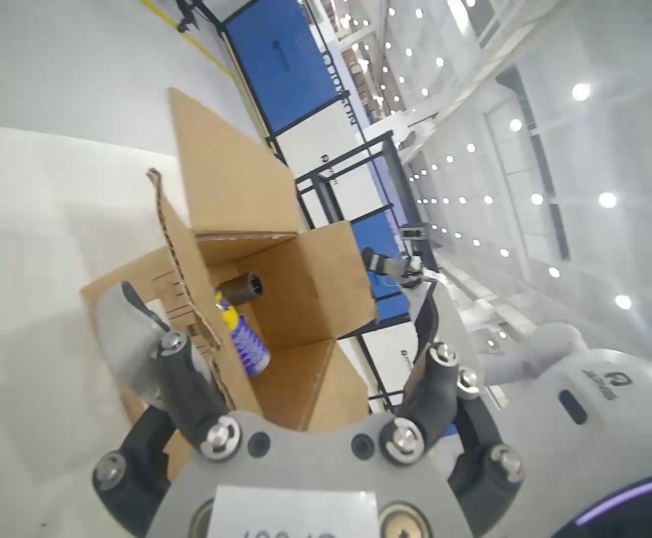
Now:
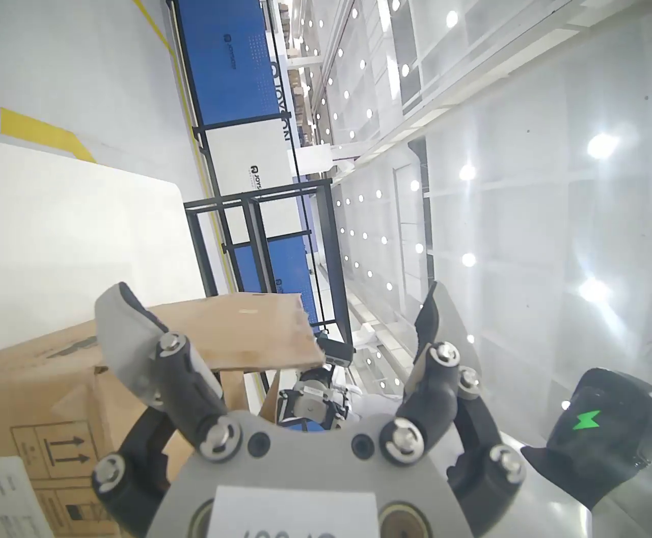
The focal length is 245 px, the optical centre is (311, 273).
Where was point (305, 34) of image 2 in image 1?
[351, 9]
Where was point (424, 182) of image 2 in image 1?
[528, 118]
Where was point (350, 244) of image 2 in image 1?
[446, 214]
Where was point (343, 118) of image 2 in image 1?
[410, 79]
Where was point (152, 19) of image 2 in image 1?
[214, 55]
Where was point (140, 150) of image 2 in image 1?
hidden
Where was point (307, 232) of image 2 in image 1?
[389, 206]
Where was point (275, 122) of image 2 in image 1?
[335, 106]
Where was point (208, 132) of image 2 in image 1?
[278, 138]
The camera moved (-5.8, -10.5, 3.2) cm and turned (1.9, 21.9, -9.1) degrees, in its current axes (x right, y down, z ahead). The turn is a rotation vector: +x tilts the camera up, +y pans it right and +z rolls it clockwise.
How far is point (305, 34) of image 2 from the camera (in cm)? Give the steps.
Match in image 1: (351, 9)
Lens distortion: too large to triangulate
Depth by eye ≈ 473.6 cm
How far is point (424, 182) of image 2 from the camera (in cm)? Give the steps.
Match in image 1: (528, 118)
Lens distortion: too large to triangulate
Depth by eye ≈ 501.8 cm
